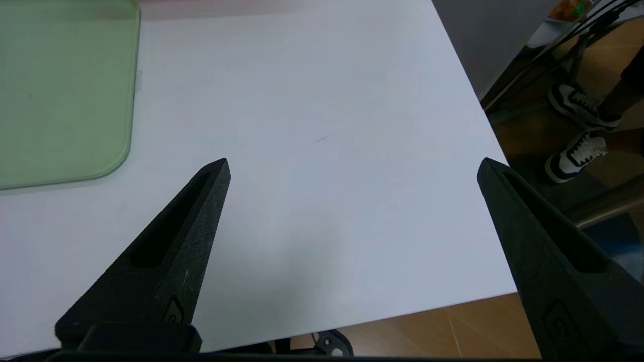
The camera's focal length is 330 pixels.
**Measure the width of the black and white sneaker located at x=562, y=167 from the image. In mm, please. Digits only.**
95

